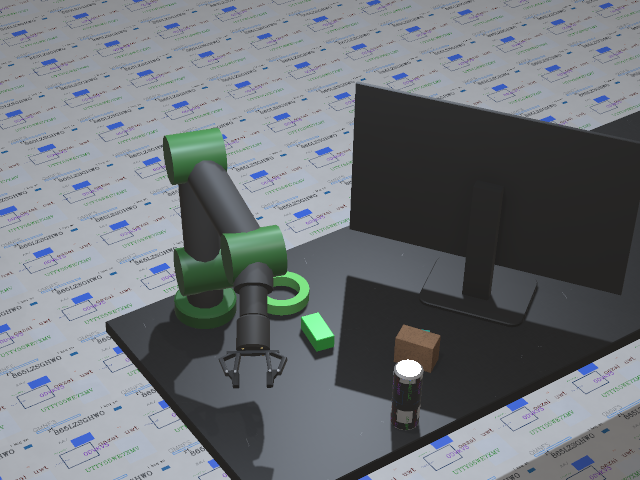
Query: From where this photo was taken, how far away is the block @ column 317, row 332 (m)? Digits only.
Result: 2.75
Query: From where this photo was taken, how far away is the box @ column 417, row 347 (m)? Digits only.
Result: 2.68
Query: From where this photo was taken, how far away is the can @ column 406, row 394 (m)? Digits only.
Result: 2.52
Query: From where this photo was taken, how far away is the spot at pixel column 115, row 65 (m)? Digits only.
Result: 5.03
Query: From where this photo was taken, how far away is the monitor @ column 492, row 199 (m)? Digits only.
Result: 2.72
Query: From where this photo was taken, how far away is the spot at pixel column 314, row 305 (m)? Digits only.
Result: 2.86
